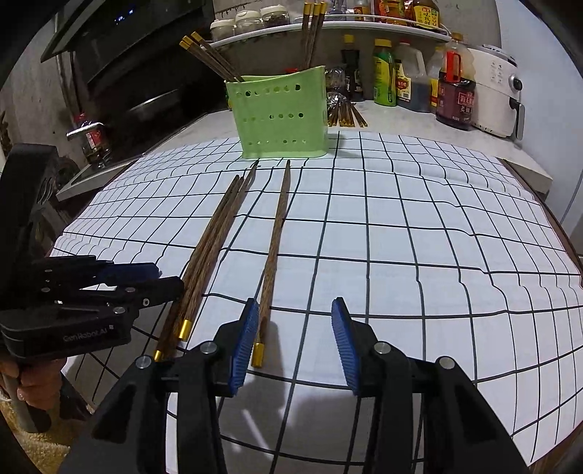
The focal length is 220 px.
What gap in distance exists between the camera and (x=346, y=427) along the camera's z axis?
0.306 ft

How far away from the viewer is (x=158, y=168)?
0.38m

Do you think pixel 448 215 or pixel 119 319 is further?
pixel 448 215

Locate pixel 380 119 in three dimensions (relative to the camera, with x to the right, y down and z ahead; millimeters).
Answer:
(211, -317, 455)

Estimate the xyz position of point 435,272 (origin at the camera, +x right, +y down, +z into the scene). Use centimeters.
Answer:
(11.2, 1.8, 15.2)

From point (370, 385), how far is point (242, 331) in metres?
0.06

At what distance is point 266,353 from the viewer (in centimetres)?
13.1

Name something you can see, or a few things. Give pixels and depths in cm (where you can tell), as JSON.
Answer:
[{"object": "green perforated utensil holder", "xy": [281, 117], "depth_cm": 27.8}, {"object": "white appliance", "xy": [496, 91]}]

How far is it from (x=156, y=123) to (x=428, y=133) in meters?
0.85

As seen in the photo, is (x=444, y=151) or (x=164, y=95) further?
(x=164, y=95)

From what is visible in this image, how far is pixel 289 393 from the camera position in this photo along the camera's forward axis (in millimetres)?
112

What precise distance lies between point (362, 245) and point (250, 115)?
25.0 centimetres

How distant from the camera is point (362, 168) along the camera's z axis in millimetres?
268

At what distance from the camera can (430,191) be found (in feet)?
0.74

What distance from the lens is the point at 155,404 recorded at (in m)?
0.05

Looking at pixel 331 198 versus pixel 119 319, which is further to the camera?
pixel 331 198

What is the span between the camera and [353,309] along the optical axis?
0.14m

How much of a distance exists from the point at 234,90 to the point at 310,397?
35.8 centimetres
